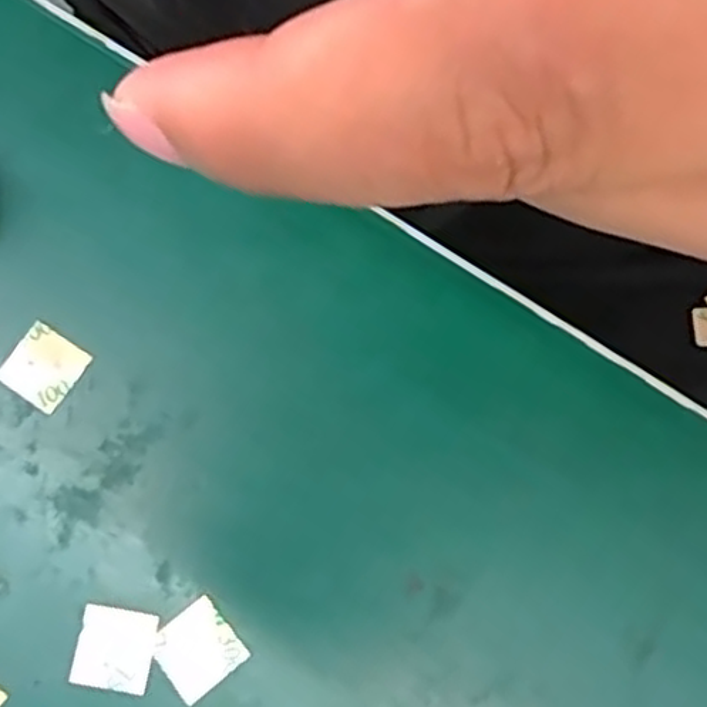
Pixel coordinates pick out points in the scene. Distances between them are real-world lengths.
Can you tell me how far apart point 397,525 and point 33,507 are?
0.076 metres

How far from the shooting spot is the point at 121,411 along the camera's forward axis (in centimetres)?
19.2

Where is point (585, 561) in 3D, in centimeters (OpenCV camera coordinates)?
(4.7, 4.2, 18.4)

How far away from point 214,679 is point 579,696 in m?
0.072

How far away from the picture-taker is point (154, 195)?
20.4cm

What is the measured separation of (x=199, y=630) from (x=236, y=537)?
2.0cm

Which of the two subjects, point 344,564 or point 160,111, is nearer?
point 160,111

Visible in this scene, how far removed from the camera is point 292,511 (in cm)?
18.8

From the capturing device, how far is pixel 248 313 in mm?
197

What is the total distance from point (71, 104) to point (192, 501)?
0.097 metres

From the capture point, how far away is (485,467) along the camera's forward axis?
188 mm

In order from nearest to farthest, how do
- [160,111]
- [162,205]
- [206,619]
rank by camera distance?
[160,111], [206,619], [162,205]

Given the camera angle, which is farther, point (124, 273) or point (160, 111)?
point (124, 273)

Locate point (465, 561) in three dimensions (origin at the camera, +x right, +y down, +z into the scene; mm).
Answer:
(23, 43, 184)

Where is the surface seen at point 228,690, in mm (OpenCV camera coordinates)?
(-25, 67, 178)

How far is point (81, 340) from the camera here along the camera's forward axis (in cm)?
19.5

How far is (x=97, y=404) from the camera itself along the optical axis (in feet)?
0.630

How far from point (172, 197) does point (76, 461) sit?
6.3 cm

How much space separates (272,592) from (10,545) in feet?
0.180

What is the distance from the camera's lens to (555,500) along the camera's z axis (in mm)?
187

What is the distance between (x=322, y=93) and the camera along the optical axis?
0.257 ft

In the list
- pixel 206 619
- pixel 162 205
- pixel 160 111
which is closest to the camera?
pixel 160 111
